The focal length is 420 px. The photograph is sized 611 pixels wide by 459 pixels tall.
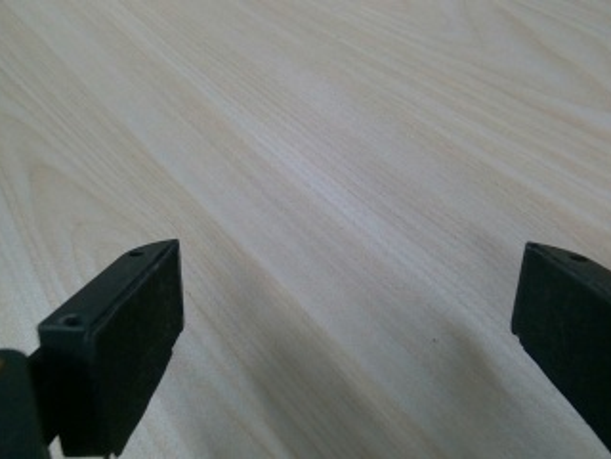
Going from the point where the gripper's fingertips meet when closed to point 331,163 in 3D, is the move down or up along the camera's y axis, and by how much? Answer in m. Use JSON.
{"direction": "up", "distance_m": 0.030}

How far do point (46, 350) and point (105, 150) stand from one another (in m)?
0.121

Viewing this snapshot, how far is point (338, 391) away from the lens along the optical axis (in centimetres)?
11.5

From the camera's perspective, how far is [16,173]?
0.536 ft

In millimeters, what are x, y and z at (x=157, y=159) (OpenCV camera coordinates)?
(-57, -27, 159)

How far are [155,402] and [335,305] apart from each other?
5.9 cm

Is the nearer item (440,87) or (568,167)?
(568,167)

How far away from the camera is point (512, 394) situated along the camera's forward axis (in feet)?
0.362

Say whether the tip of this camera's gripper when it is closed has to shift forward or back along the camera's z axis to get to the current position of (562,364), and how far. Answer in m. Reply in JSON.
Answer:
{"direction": "back", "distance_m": 0.037}

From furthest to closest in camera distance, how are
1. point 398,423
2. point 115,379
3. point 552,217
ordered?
point 552,217 > point 398,423 > point 115,379

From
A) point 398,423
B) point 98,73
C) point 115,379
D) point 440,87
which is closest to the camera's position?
point 115,379

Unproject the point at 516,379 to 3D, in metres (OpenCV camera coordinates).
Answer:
(0.057, 0.041, 0.112)

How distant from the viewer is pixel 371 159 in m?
0.149

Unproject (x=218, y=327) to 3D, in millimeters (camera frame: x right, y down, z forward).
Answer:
(-27, 30, 127)

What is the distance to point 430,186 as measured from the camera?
0.464 ft

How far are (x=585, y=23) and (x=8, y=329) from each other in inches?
9.60

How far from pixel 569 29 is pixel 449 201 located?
0.099 meters

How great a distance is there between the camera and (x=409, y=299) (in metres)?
0.125

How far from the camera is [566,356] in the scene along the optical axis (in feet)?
0.246

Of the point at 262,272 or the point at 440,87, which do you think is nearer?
the point at 262,272

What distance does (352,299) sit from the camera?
4.98 inches

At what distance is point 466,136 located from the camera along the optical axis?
149 millimetres

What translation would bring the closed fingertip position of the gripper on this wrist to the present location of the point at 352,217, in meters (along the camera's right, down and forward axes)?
(0.007, -0.011, 0.027)

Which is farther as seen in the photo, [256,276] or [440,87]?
[440,87]

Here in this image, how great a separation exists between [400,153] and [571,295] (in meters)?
0.086

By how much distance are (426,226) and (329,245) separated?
32 millimetres

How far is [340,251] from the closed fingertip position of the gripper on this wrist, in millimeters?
22
